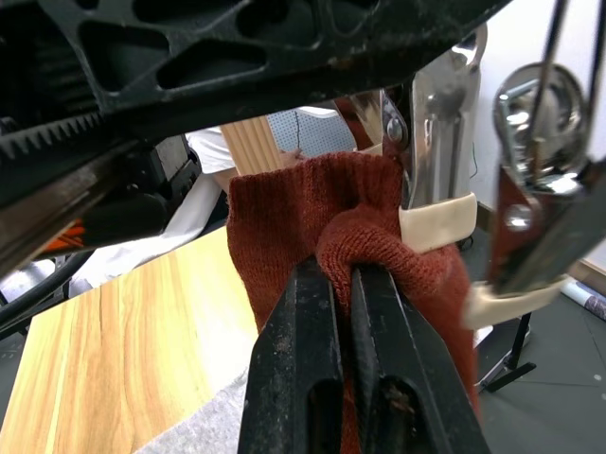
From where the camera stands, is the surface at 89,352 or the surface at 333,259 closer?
The surface at 333,259.
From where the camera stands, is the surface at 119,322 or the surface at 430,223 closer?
The surface at 430,223.
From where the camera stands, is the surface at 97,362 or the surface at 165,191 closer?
The surface at 165,191.
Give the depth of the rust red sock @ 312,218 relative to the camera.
0.099 metres.
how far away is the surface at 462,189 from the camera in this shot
0.089 metres.
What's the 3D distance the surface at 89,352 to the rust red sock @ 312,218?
0.398 metres.
